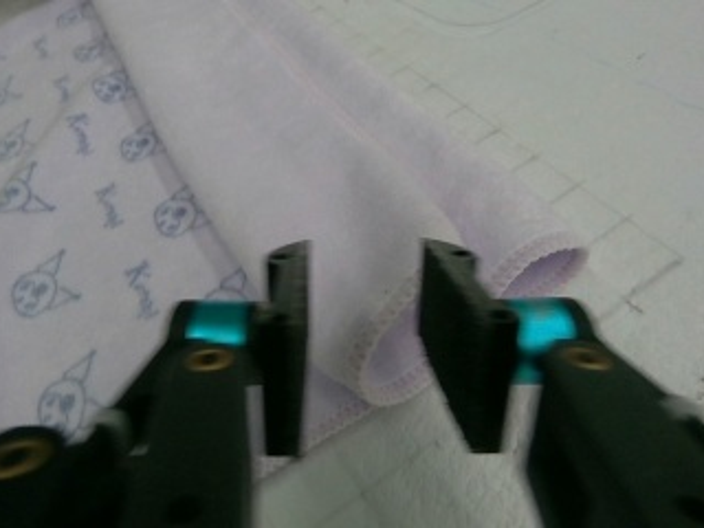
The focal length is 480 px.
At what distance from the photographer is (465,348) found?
82 millimetres

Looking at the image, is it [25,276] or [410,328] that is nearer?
[410,328]

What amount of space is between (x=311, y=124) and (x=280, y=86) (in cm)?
3.2

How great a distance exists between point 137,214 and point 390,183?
0.107 meters

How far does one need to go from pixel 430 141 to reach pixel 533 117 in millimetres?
50

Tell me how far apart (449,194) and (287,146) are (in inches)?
2.55

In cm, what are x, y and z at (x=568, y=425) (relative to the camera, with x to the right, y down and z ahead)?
(2.8, 2.1, 6.3)

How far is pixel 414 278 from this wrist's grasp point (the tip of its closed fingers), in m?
0.015

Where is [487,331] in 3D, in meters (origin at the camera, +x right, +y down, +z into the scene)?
(0.021, 0.010, 0.075)

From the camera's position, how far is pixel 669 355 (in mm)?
139

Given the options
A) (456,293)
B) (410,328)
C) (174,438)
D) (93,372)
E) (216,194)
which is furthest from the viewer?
(216,194)

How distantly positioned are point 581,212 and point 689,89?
77 millimetres

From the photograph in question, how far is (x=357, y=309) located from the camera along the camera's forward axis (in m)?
0.120

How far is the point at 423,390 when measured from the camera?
0.125 m

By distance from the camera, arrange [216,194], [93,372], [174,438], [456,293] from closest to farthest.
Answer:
[174,438], [456,293], [93,372], [216,194]

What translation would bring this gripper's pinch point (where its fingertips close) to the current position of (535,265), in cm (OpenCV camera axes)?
(5.1, -0.6, 2.7)

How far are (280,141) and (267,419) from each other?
0.422 ft

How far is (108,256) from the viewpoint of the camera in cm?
17.9

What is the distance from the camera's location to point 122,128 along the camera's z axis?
22.2 centimetres

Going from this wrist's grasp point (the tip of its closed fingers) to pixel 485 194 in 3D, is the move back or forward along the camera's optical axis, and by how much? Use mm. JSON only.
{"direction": "forward", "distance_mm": 34}

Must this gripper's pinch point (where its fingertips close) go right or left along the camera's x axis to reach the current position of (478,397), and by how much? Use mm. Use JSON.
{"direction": "right", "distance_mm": 20}

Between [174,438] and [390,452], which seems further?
[390,452]

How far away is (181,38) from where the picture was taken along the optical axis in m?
0.242

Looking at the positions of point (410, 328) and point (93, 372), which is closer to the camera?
point (410, 328)

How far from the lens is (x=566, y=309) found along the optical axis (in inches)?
3.20

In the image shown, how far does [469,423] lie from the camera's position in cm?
8.1

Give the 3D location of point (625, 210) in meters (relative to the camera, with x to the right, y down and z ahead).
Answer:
(0.092, -0.018, 0.167)
